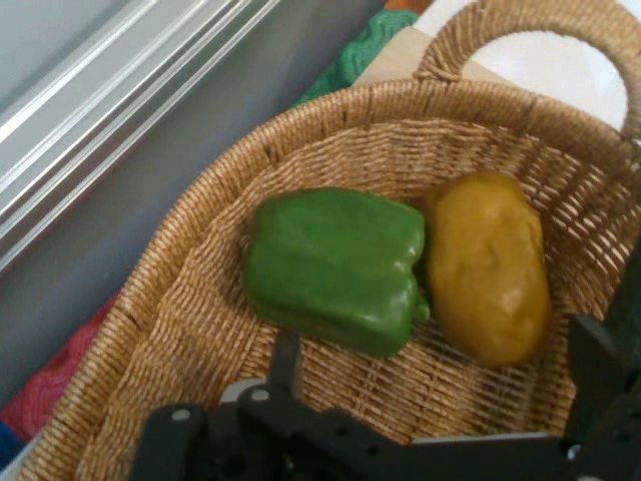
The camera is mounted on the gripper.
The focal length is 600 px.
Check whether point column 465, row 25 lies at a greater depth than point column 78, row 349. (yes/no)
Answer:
No
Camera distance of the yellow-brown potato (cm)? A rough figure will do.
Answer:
27
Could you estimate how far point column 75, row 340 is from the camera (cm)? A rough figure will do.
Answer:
55
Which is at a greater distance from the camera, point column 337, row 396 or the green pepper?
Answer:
point column 337, row 396
